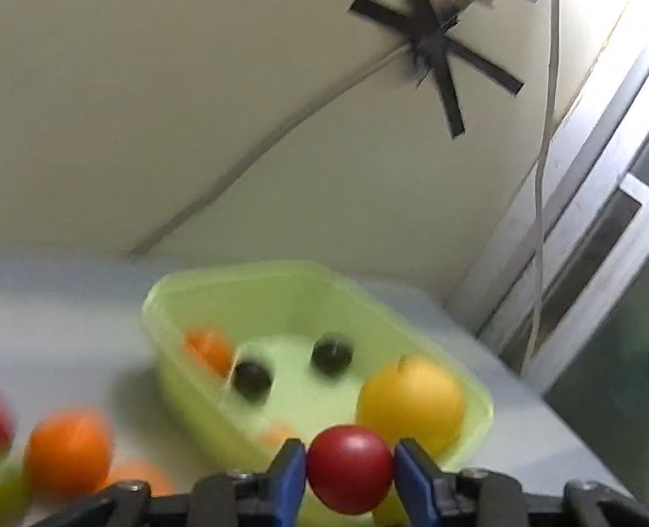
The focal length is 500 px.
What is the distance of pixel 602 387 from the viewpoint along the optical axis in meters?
0.514

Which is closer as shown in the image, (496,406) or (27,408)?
(27,408)

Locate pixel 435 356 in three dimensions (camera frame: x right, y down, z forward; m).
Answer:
(0.075, 0.062, 0.330)

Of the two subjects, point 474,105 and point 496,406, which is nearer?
point 496,406

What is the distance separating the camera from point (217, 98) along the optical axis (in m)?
0.362

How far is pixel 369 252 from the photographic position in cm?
54.3

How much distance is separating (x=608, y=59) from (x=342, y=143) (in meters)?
0.379

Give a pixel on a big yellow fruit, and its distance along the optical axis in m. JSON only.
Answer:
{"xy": [413, 400], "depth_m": 0.264}

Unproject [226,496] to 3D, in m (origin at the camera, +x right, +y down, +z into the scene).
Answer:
(-0.020, 0.046, 0.091)

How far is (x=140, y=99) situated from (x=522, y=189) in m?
0.472

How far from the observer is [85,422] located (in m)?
0.182

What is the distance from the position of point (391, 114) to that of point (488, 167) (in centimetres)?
17.0

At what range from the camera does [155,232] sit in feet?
1.305

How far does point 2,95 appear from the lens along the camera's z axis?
273 mm

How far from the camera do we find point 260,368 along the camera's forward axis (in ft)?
0.934

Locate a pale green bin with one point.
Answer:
(452, 370)

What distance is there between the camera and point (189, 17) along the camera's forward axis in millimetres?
313

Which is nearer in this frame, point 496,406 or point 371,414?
point 371,414

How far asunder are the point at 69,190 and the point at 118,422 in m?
0.191

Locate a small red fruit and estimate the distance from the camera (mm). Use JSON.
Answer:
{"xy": [350, 469], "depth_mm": 128}
